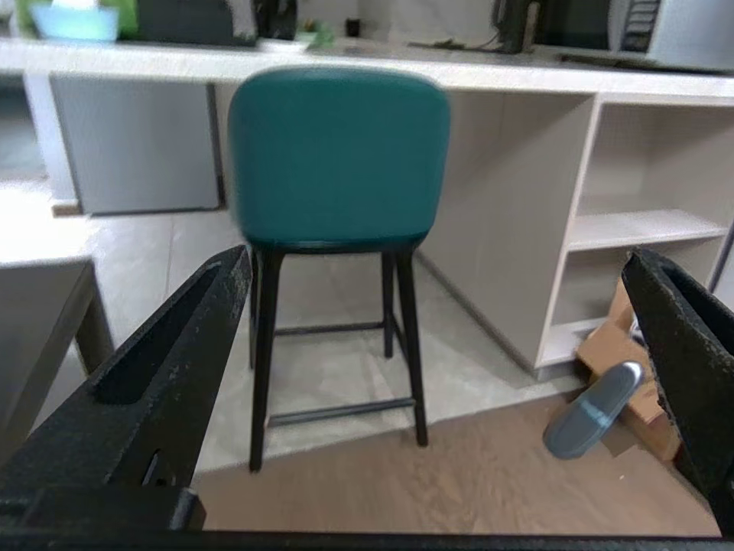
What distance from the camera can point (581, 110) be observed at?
3.348ft

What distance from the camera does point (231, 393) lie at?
1.32m

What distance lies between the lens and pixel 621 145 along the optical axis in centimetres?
145.9

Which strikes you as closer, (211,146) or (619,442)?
(619,442)

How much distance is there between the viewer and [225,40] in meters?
0.90

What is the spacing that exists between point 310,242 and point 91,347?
371 mm

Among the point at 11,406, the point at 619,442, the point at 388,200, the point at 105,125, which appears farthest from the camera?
the point at 105,125

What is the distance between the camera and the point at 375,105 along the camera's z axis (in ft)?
2.45

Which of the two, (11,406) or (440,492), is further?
(440,492)

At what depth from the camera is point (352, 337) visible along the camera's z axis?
1581 mm

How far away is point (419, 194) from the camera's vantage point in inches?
33.94

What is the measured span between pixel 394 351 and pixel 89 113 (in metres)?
1.75

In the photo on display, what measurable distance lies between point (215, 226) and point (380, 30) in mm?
1341

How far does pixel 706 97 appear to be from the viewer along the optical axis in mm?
1055

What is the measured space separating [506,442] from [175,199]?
198.7 centimetres

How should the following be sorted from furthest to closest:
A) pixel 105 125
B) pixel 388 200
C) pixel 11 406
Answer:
pixel 105 125 → pixel 388 200 → pixel 11 406

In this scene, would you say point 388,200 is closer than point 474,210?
Yes

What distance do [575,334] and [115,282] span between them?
158.1 cm

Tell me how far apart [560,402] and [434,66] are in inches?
37.14

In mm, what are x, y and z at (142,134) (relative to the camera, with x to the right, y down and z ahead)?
(-1026, -647, 2318)

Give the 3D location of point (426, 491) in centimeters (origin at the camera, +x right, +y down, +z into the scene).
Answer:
(12.8, 46.7, 105.3)

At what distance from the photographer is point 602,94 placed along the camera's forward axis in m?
0.98

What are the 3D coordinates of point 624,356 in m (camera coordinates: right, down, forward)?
(0.641, 0.201, 1.181)
